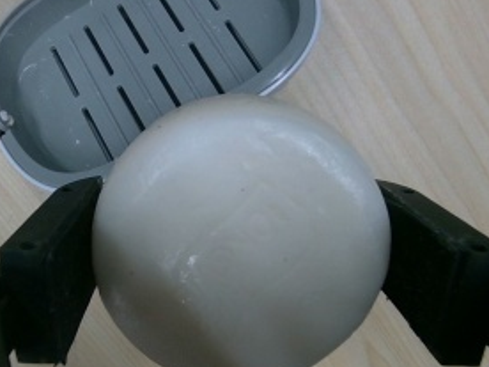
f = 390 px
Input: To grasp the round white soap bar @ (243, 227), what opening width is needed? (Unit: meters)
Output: 0.062 meters or so.
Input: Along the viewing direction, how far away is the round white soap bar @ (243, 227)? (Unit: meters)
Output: 0.076 meters, roughly.
